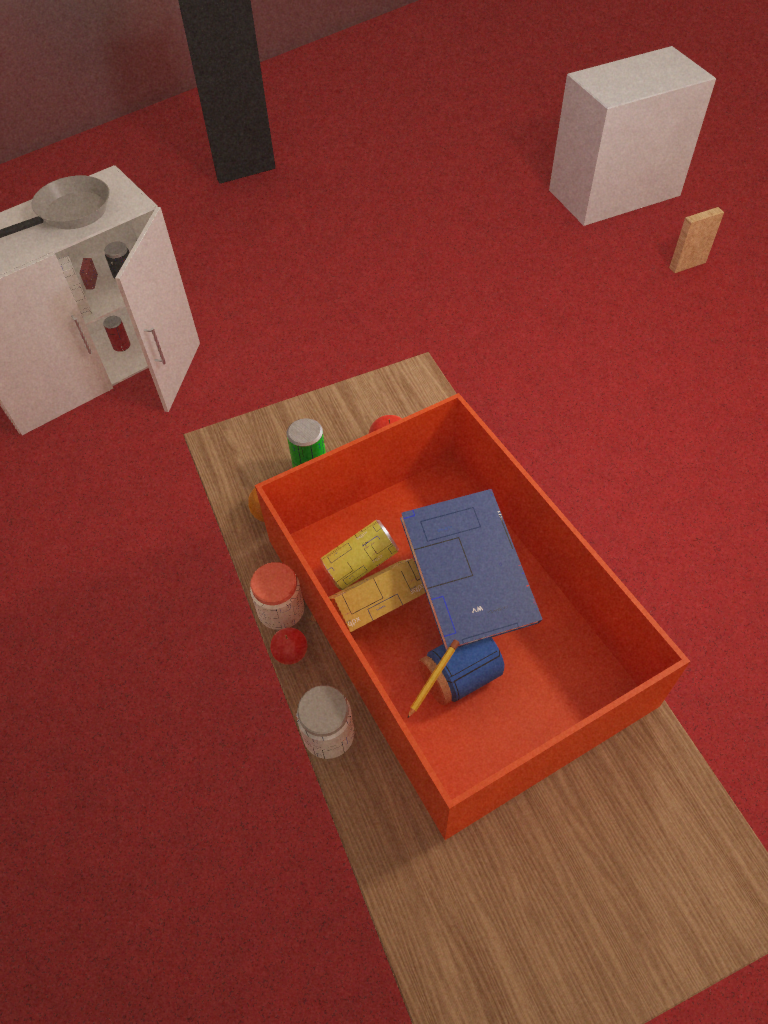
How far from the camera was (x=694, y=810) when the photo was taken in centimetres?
117.7

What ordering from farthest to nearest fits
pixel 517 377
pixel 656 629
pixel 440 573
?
pixel 517 377, pixel 440 573, pixel 656 629

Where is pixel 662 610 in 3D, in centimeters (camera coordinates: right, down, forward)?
(80.3, 28.4, 231.8)

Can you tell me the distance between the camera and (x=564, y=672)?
130.3cm

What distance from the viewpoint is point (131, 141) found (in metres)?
3.814

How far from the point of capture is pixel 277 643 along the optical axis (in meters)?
1.293

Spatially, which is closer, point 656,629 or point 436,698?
point 656,629

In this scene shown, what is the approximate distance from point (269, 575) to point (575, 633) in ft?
1.697

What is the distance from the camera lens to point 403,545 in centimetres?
145.1

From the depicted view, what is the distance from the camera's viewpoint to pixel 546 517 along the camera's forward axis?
1319 mm

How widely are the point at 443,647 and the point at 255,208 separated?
9.122 ft

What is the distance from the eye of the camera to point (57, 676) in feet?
7.393

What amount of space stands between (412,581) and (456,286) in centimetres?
211.0

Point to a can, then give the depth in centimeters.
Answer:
[359, 555], 132.6 centimeters

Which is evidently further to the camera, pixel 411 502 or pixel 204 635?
pixel 204 635

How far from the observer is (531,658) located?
131.9 centimetres

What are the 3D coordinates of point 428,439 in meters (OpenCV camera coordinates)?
(0.082, -0.133, 1.478)

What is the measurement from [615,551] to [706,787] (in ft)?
4.245
